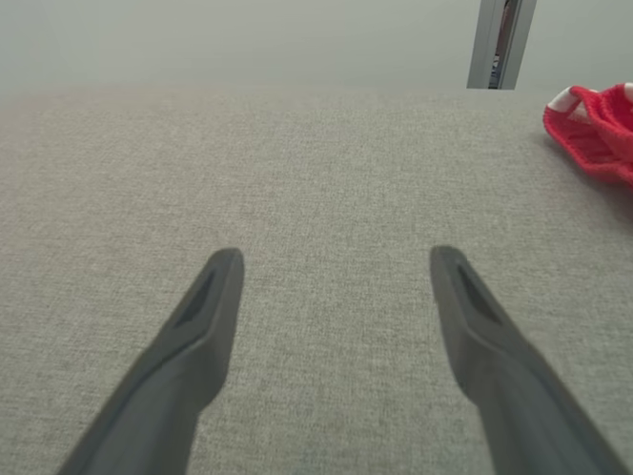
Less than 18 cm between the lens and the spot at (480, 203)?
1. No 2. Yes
1
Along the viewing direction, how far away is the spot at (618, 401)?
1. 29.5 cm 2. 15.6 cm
2
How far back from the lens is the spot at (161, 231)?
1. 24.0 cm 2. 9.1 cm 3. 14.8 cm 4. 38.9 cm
1
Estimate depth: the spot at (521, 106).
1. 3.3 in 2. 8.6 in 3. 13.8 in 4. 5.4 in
3
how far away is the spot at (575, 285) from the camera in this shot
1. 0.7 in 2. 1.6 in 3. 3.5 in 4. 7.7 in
4
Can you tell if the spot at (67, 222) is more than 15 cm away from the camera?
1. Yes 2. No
1
